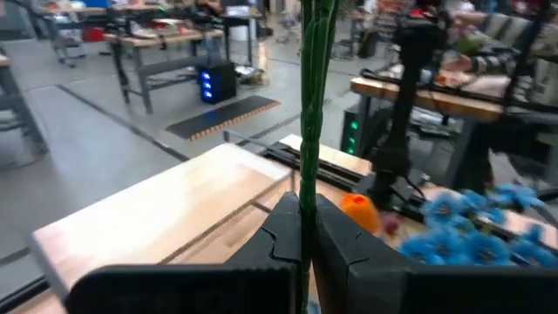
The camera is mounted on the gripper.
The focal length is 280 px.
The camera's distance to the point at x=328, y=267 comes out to 3 in.
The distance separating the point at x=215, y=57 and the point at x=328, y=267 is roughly 154 in.
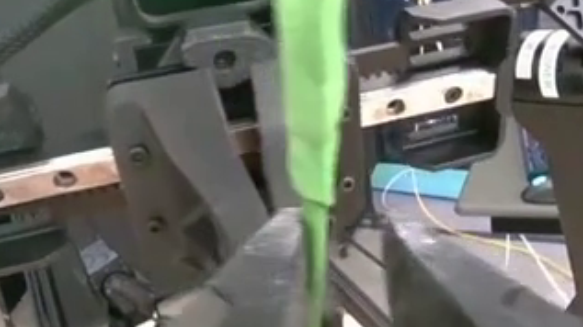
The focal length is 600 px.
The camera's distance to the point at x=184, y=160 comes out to 6 in.
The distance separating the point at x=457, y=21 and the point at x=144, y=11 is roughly 4 in.
